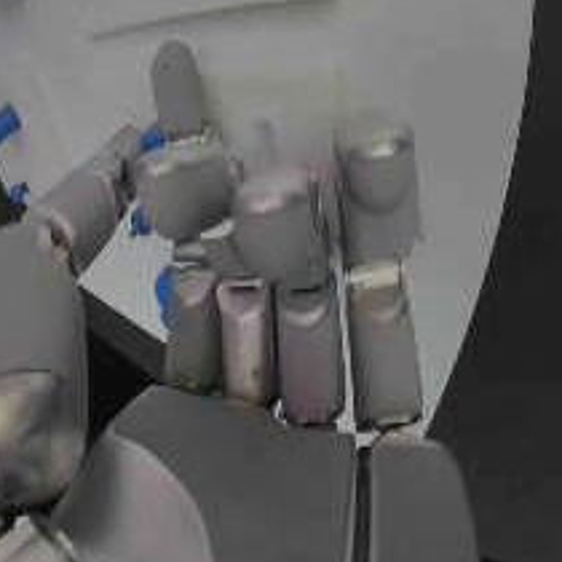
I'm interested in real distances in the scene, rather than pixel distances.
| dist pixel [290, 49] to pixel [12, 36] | 6.8 inches. |
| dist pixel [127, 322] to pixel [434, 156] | 12.4 inches. |
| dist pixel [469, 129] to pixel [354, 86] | 1.4 inches. |
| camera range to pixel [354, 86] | 4.1 inches. |
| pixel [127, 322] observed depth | 13.5 inches. |
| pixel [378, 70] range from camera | 3.9 inches. |
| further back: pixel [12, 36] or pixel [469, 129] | Pixel [12, 36]. |
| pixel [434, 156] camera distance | 4.3 inches. |
